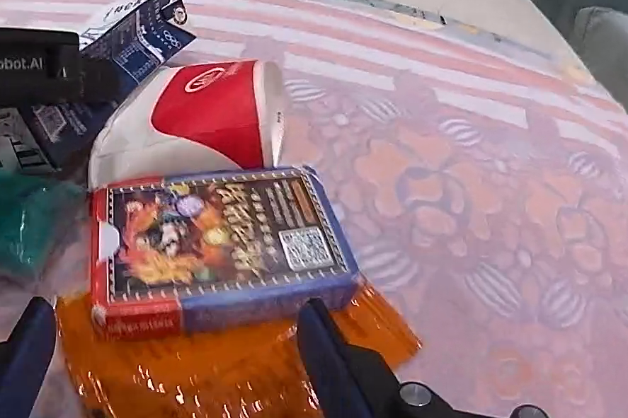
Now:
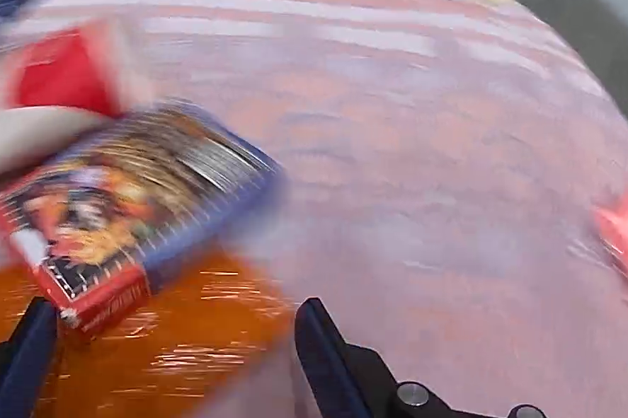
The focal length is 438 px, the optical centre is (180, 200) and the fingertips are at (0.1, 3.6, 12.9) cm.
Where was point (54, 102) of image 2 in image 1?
[197, 134]
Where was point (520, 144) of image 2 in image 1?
[591, 218]
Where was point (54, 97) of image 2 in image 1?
[198, 127]
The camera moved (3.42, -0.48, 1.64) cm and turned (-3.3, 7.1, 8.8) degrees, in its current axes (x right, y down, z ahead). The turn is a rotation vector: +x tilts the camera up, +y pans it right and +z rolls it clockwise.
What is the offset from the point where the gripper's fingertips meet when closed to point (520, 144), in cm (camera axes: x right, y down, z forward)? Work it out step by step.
Match in image 1: (591, 218)
Lens distortion: too large to triangulate
Estimated depth ≈ 17.5 cm
Right of the camera ≈ 17.6 cm
Down from the camera ≈ -2.9 cm
Offset = (right, down, depth) − fingertips = (17.6, -2.9, 17.5) − (0.1, 3.6, 12.9) = (17.5, -6.5, 4.6) cm
Between the fingers? no
